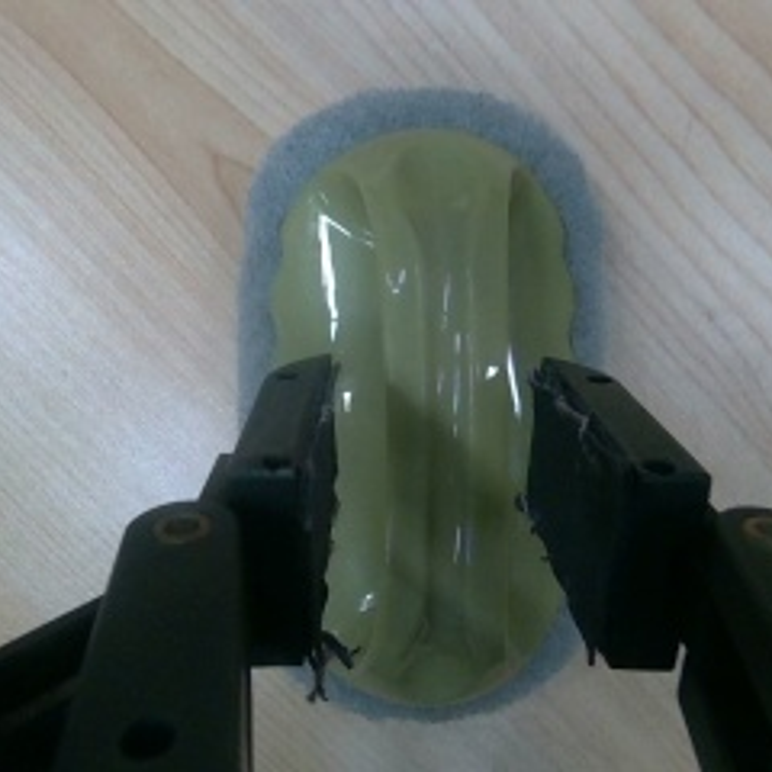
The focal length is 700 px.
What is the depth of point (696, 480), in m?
0.072
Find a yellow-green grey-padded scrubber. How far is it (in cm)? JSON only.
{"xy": [426, 287], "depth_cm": 10.9}
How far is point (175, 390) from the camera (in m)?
0.169
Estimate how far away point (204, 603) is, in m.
0.060
